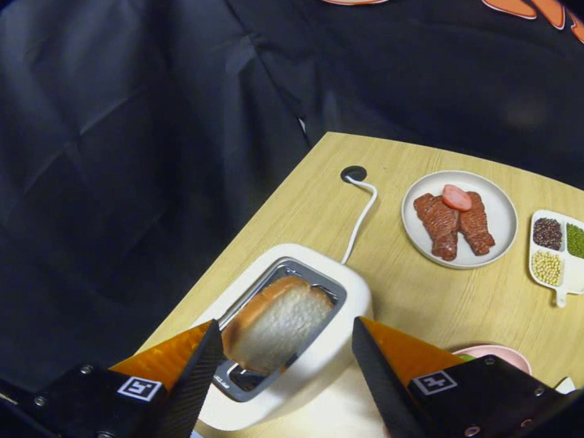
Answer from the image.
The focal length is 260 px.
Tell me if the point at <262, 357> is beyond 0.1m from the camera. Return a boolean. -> True
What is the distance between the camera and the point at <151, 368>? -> Roughly 0.079m.
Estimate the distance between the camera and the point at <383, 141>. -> Roughly 0.599m.
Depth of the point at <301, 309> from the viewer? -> Roughly 0.205m.
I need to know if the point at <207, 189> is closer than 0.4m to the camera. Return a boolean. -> False
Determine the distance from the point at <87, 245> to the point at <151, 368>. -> Roughly 0.729m.
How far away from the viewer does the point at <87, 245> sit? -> Roughly 0.581m.
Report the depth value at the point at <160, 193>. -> Roughly 0.731m.
